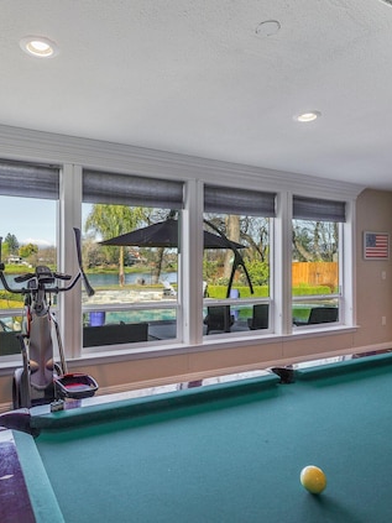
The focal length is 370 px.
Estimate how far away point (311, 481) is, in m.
0.898
